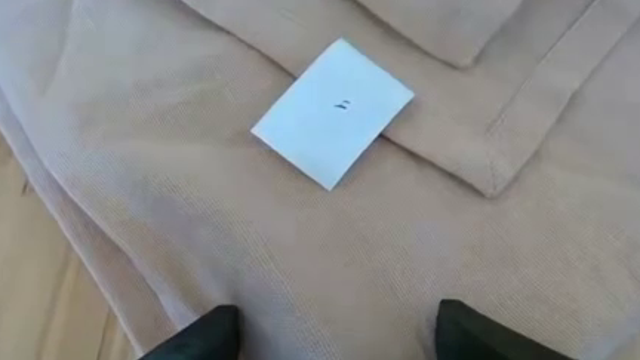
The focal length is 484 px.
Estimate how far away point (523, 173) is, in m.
0.12
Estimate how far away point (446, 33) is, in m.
0.12
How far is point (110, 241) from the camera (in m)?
0.12
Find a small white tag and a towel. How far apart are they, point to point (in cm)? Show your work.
Small white tag: at (332, 110), depth: about 12.0 cm
Towel: at (311, 280), depth: about 11.1 cm
Offset in the image plane: about 4.2 cm
Depth offset = 12.0 - 11.1 = 0.9 cm
Straight-line distance = sqrt(offset in the image plane^2 + depth offset^2) = sqrt(4.2^2 + 0.9^2) = 4.3 cm
